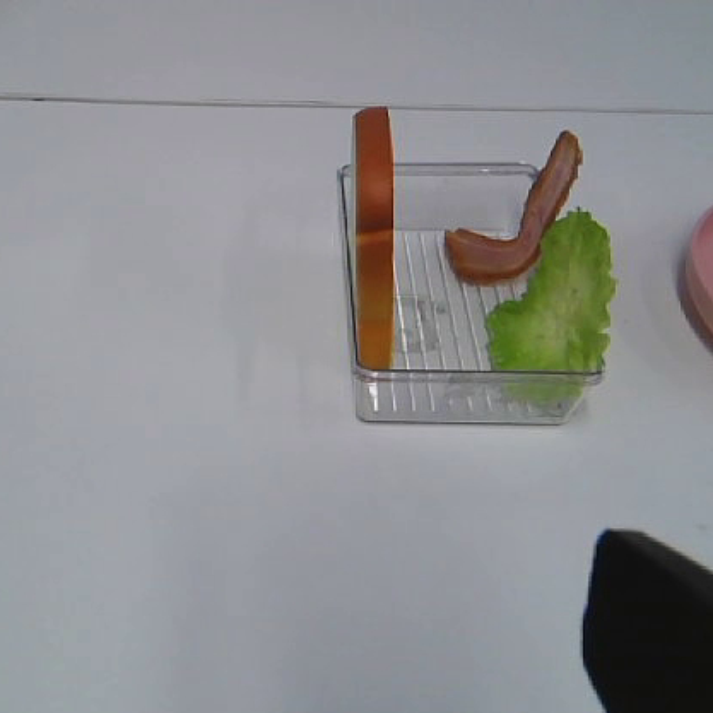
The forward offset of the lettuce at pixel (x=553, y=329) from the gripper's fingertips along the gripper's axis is 15.0 in.
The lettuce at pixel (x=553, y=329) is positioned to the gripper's right.
